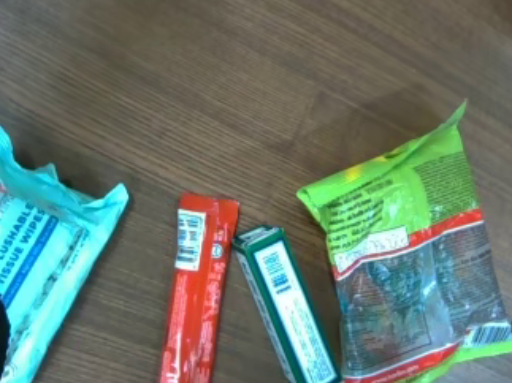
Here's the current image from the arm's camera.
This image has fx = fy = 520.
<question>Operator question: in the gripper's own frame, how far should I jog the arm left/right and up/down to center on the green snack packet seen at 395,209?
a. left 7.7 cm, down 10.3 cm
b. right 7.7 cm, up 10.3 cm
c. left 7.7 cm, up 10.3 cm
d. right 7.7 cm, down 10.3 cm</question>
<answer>d.</answer>
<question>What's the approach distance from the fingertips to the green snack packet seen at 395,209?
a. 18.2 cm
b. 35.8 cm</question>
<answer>a.</answer>
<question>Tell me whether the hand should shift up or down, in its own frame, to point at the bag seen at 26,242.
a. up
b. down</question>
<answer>b.</answer>
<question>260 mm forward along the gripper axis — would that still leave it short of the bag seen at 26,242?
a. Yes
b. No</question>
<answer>b.</answer>
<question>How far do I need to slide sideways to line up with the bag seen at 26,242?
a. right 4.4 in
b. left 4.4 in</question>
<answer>b.</answer>
